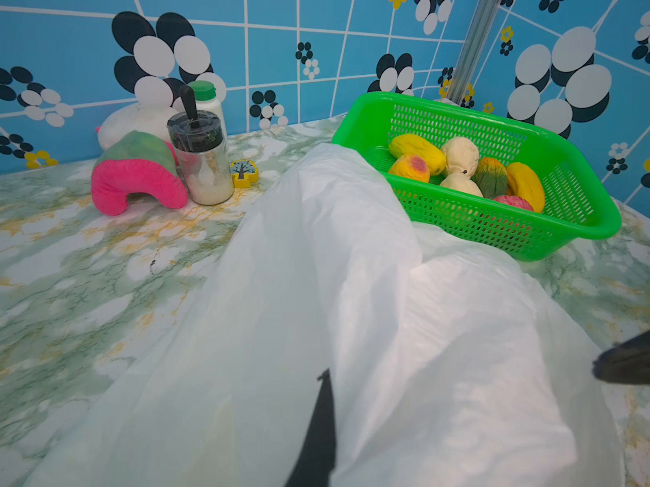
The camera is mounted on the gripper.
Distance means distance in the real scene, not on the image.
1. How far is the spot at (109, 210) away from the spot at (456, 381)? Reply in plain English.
It comes to 452 mm.
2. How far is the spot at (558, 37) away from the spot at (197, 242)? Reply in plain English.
It comes to 829 mm.
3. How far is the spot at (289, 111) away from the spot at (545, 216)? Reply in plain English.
It comes to 521 mm.
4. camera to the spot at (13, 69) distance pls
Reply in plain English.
The depth is 385 mm.
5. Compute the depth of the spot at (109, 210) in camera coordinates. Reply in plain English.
376 mm or so.
